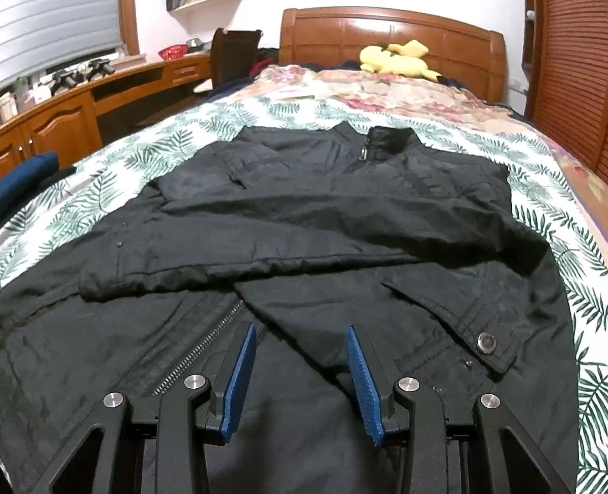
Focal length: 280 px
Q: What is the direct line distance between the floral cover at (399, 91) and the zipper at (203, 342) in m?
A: It comes to 1.355 metres.
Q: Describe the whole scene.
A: A dark garment is laid out on a bed with leaf-patterned and flowery bedding, in front of a wooden headboard. Two gripper jaws reach in from the bottom of the view. A wooden desk with various items on it stands along the left side of the room.
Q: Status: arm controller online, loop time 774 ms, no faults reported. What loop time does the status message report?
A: The reported loop time is 774 ms.
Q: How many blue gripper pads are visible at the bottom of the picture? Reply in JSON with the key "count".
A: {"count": 2}
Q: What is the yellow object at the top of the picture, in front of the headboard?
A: It is a yellow plush toy.
